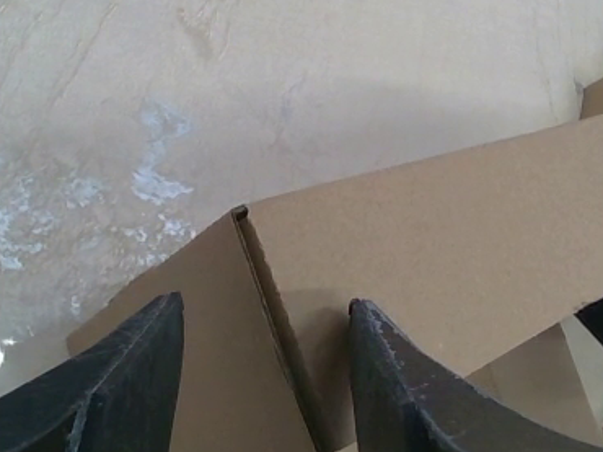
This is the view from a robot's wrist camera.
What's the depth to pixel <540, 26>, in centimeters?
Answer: 57.3 centimeters
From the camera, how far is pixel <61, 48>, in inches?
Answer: 12.7 inches
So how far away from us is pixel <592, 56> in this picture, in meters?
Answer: 0.610 meters
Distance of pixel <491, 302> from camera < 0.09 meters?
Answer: No
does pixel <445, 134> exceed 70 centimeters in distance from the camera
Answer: No
